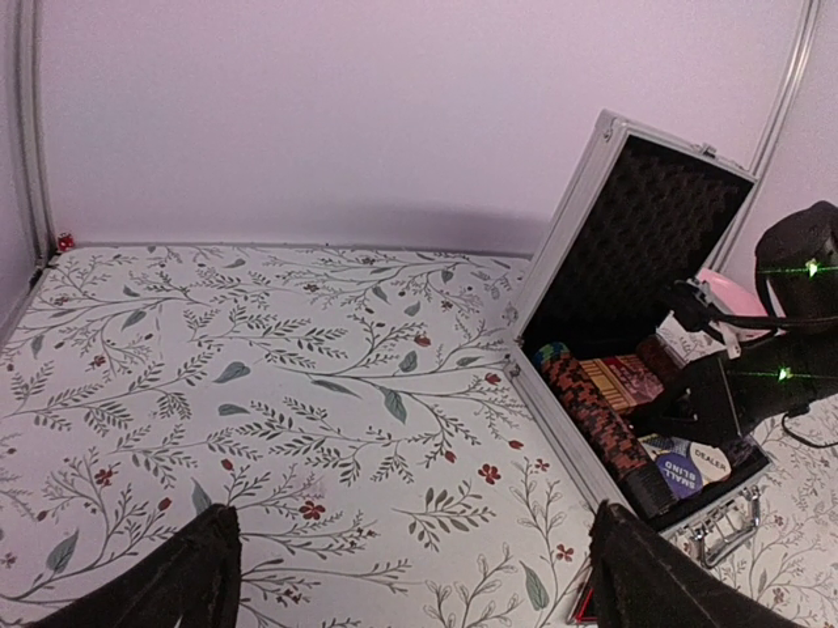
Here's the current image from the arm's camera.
Query: Is the gripper to the right or left of the case at (650, 203) in the image?
Result: left
Query: The metal handle at (714, 555) left or right of gripper?
Result: right
Query: Should the gripper be moved down or up in the picture so that it moves away from the case at (650, 203)?
Result: down
Query: Using the metal handle at (714, 555) as the origin, is the case at (650, 203) up or down along the image's vertical axis?
Result: up
